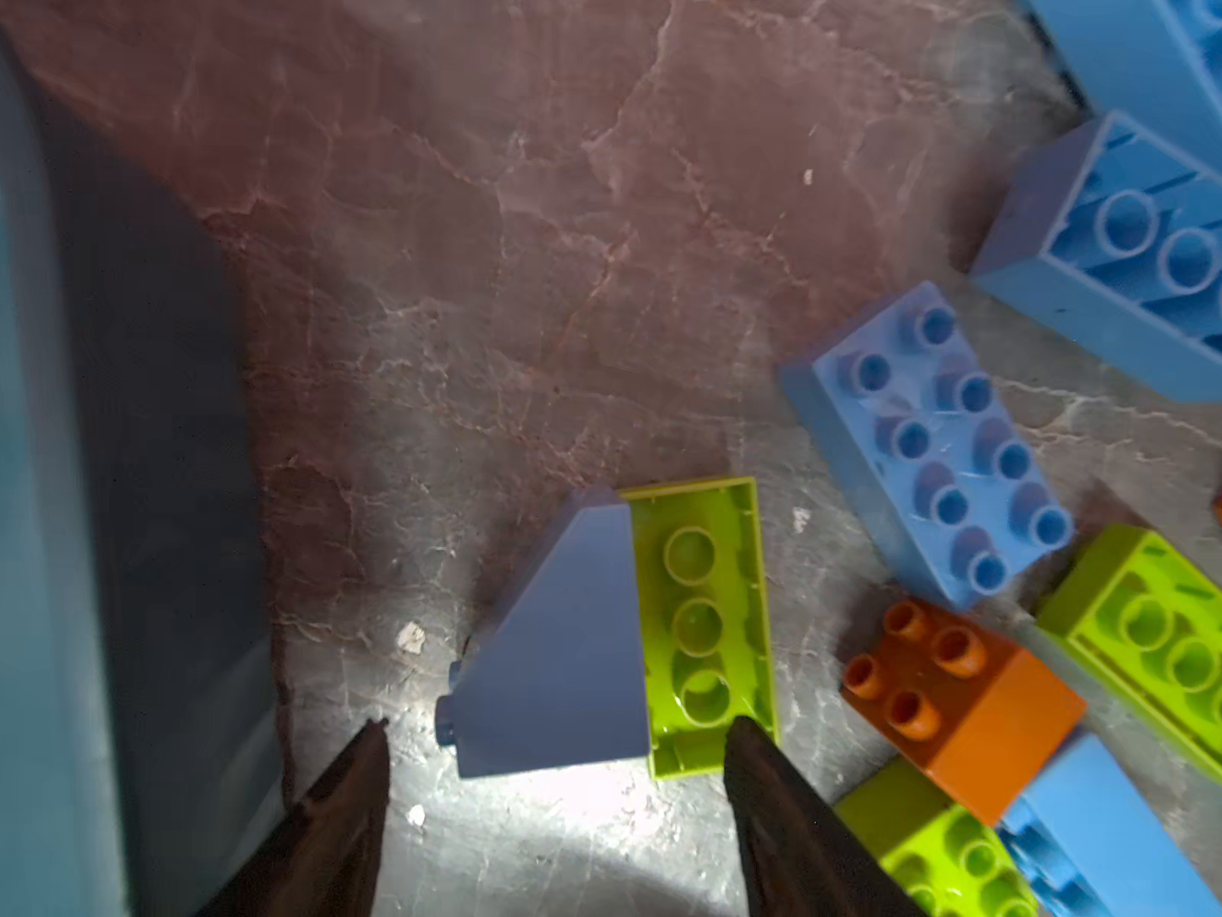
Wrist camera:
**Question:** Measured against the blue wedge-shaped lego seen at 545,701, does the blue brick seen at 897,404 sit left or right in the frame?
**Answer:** Right

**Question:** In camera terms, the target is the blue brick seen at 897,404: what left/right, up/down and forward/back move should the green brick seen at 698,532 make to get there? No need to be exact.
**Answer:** 4 centimetres right / 3 centimetres up / 1 centimetre back

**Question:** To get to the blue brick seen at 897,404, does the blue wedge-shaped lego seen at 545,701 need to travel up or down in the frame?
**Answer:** Up

